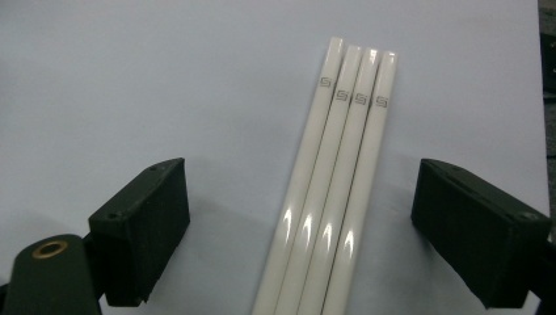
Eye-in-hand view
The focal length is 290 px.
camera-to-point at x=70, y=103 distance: 126 millimeters
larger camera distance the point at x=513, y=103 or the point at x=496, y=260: The point at x=513, y=103
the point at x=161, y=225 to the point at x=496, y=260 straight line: 77 millimeters
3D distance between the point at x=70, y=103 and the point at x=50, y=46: 42 millimeters
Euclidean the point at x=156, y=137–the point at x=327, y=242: 79 millimeters
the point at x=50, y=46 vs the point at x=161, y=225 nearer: The point at x=161, y=225
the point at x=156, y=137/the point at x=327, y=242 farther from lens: The point at x=156, y=137
